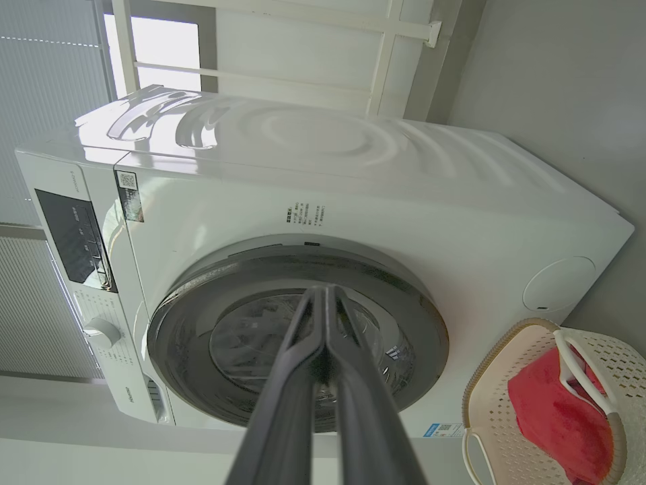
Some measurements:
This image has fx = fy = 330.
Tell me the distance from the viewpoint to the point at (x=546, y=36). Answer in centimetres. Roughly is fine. Close to 68 centimetres.
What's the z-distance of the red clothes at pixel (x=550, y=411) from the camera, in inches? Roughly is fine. It's about 16 inches away.
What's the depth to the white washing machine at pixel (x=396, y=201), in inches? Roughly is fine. 16 inches from the camera.
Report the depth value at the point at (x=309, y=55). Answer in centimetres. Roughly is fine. 106 centimetres, roughly.
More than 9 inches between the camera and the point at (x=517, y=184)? yes
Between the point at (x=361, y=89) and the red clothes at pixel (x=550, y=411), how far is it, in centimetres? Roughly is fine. approx 103 centimetres
